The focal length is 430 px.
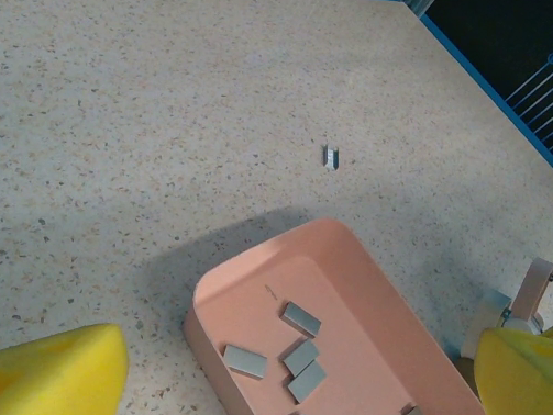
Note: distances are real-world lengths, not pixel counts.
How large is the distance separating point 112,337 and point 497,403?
7.9 cm

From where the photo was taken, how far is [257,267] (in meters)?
0.29

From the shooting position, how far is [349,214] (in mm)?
374

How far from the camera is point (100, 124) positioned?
31.2 centimetres

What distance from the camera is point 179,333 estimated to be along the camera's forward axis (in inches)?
10.05

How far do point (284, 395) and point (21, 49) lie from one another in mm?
306

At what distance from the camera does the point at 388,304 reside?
29.3 centimetres

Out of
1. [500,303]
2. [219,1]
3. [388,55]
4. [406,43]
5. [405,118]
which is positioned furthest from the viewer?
[406,43]

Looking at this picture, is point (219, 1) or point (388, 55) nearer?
point (219, 1)

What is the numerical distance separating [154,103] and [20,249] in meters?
0.16

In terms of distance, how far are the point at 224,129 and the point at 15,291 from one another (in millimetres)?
198

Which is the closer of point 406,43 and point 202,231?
point 202,231

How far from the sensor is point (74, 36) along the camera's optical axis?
34.8 centimetres

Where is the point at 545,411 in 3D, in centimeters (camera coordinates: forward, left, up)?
(6.8, -4.3, -3.3)

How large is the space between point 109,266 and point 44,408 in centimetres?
20.1

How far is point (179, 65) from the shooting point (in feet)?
1.27

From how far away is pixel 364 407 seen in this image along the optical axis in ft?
0.91

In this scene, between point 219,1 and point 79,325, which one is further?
point 219,1

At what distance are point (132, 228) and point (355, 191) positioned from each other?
0.20m

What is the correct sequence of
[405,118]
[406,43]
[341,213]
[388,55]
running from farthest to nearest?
[406,43] > [388,55] > [405,118] > [341,213]

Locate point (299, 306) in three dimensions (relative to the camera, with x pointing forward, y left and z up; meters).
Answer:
(0.292, -0.016, -0.067)

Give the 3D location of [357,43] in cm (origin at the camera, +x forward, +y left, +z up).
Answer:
(57.0, -11.1, 22.4)

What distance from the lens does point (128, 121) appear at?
325mm
